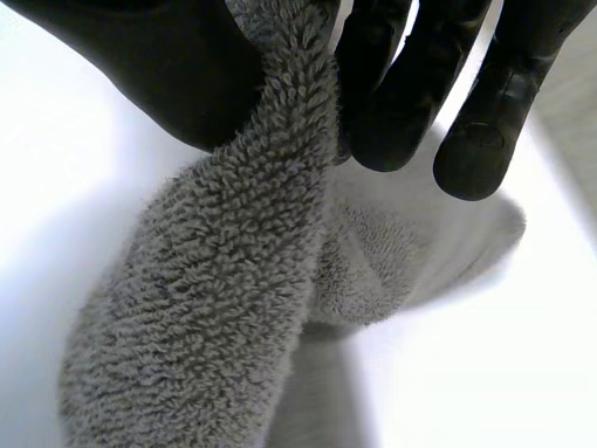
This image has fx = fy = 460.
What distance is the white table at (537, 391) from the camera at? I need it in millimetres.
Approximately 351 millimetres
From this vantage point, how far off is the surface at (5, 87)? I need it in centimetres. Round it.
Approximately 22 centimetres
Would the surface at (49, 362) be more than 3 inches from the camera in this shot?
Yes
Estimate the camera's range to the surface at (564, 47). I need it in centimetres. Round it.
Approximately 58 centimetres
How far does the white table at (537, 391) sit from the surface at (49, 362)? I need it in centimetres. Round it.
Approximately 33 centimetres
